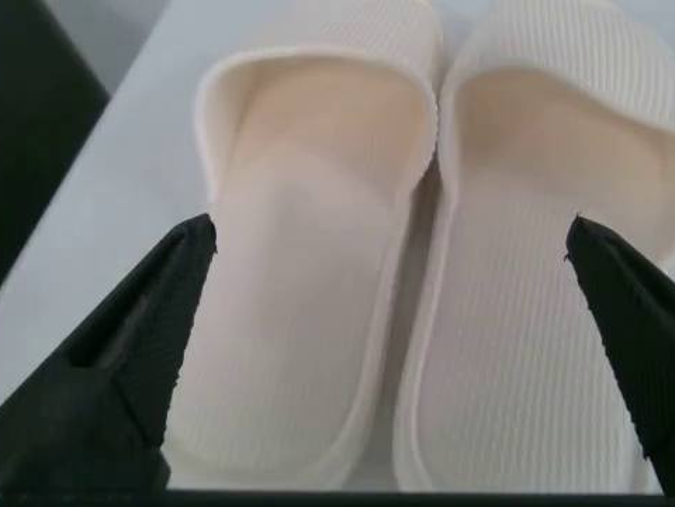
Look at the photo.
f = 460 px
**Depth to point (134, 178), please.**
Close to 23.4 cm.

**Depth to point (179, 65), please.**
Close to 27.8 cm.

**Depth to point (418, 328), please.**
Close to 17.8 cm.

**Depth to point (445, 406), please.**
Close to 16.2 cm.

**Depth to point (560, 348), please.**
Close to 16.7 cm.

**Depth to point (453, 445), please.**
Close to 15.6 cm.

